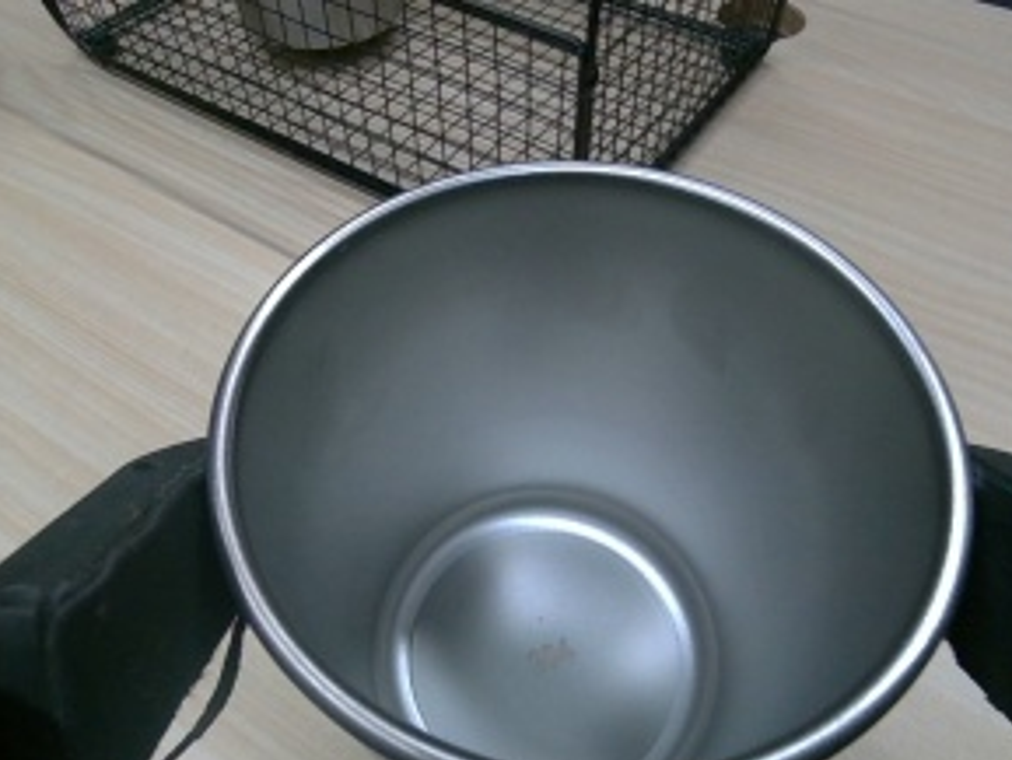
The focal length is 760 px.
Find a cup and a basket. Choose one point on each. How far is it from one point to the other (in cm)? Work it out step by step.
Cup: pixel (590, 488), depth ≈ 13.6 cm
Basket: pixel (411, 92), depth ≈ 38.7 cm
Gap in the image plane ≈ 19.0 cm
Depth gap = 38.7 - 13.6 = 25.1 cm
Distance = sqrt(gap in the image plane^2 + depth gap^2) = sqrt(19.0^2 + 25.1^2) = 31.5 cm
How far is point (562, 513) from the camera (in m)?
0.138
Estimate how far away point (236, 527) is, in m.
0.079
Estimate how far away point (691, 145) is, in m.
0.362
